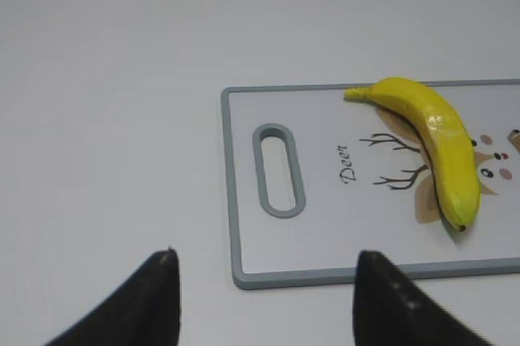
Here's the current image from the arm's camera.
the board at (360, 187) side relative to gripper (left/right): Right.
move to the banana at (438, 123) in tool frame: Right: 0.161 metres / down: 0.055 metres / forward: 0.331 metres.
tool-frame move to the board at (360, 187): Right: 0.089 metres / down: 0.106 metres / forward: 0.301 metres.
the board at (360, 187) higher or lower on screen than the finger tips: Higher.
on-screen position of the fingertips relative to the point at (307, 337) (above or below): Above.
